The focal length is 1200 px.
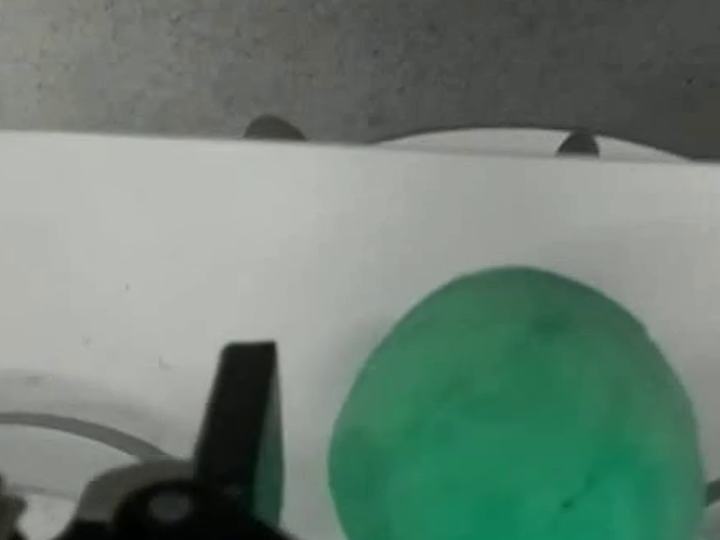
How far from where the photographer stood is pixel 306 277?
25.3 centimetres

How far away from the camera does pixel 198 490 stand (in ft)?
0.385

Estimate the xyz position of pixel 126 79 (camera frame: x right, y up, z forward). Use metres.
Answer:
(-0.140, 0.115, 0.725)

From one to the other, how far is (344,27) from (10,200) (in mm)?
482

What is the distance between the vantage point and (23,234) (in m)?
0.258

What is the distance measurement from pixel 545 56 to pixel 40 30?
0.304 metres

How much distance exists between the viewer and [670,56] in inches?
27.74

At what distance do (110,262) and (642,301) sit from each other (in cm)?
11.2

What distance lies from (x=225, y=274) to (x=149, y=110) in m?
0.489

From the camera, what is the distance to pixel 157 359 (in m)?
0.253

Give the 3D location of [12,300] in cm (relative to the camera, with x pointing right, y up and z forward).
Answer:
(-7.3, -0.6, 25.6)

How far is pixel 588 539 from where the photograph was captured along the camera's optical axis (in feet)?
0.609

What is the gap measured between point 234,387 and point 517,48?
600mm

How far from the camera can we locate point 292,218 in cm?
25.4

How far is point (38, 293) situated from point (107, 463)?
0.134ft

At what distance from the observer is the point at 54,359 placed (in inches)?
10.01

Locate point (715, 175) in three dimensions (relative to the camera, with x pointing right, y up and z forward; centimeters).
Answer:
(7.5, 2.0, 25.1)

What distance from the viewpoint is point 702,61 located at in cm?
70.3
